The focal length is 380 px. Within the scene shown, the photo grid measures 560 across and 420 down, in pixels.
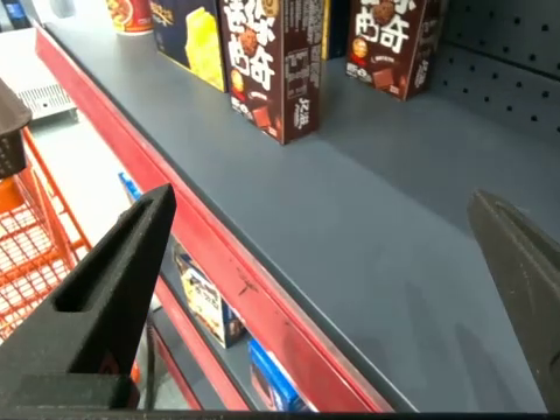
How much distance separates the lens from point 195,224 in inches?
12.88

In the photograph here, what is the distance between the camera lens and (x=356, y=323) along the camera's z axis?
9.35 inches

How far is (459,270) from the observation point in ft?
0.85

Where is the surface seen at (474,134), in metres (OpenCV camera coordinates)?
(0.193, -0.075, 0.371)

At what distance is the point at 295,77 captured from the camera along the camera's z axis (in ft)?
1.08

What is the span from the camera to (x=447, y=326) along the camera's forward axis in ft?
0.76

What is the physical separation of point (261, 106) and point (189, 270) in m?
0.30

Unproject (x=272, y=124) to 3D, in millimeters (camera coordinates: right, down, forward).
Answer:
(-7, -81, 364)

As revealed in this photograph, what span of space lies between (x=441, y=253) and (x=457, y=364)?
0.08m

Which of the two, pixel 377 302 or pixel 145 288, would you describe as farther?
pixel 377 302

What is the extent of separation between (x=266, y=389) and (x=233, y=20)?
17.52 inches

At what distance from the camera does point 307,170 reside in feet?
1.11

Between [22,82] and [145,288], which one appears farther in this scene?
[22,82]

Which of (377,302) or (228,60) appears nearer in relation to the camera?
(377,302)

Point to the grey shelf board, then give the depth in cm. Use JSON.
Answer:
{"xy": [369, 222], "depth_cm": 29.5}

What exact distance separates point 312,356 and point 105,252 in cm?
18.1

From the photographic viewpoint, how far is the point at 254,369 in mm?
538

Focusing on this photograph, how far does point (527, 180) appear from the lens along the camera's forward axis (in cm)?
32.3
